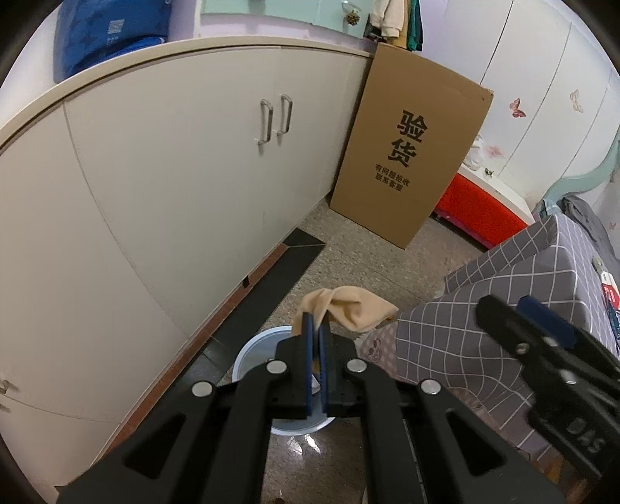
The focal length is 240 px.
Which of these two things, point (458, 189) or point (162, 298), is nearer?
point (162, 298)

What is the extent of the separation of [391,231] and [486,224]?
63.6 centimetres

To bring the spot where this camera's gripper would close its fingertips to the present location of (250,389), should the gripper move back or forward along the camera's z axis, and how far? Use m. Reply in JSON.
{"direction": "back", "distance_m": 0.064}

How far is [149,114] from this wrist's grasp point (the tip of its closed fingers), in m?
0.312

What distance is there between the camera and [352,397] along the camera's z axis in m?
0.067

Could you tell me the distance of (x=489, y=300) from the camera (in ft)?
0.304

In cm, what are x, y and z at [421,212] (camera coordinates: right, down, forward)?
(47.4, -20.1, 93.8)

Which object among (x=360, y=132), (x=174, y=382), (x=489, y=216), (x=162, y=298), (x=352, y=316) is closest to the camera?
(x=352, y=316)

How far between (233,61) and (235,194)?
29.0cm

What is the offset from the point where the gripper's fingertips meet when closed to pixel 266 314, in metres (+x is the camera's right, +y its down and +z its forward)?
(-0.156, 0.157, 0.672)

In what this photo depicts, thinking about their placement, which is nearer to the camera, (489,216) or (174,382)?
(174,382)

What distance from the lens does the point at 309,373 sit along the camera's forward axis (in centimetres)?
7.9

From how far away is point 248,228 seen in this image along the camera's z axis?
0.631 metres

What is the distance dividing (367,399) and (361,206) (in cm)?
107.3

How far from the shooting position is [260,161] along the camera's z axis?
507 millimetres

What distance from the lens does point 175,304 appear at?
0.486 m

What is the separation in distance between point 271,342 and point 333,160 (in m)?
0.739

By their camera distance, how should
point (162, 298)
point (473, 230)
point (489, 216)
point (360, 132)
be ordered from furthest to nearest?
point (473, 230)
point (489, 216)
point (360, 132)
point (162, 298)

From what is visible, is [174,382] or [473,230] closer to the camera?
[174,382]

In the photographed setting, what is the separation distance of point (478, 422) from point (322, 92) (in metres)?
0.712

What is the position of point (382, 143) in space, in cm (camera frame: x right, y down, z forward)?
(27.6, -45.0, 82.1)

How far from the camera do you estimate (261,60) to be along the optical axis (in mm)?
304

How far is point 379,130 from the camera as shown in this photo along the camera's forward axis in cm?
78.7

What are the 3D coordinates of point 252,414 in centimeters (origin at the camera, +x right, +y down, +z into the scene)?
(-1.7, 4.4, 5.6)

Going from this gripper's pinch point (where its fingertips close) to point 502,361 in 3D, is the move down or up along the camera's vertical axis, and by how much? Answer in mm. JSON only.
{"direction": "down", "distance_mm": 90}

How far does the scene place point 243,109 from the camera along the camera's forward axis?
1.176 ft

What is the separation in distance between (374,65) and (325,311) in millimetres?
887
